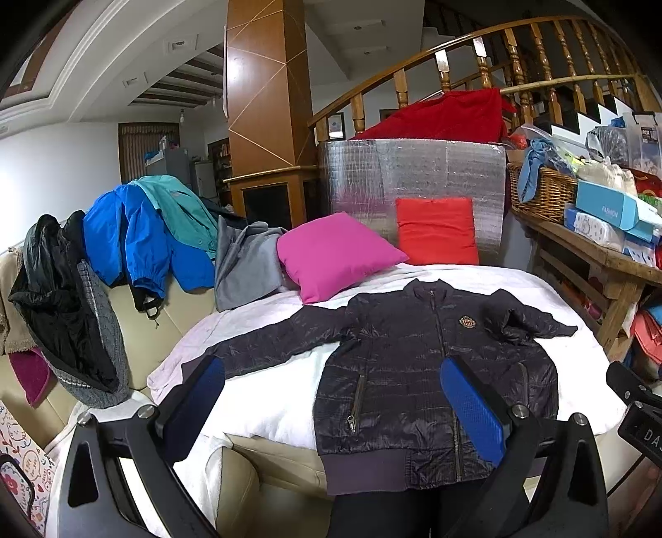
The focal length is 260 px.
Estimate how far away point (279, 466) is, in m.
0.43
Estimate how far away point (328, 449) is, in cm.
35.0
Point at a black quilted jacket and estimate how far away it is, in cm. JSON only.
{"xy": [387, 426], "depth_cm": 35.0}
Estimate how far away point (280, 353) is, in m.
0.58
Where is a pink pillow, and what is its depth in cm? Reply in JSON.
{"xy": [327, 255], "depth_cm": 86.2}
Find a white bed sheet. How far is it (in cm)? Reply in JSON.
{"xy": [269, 404], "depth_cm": 46.6}
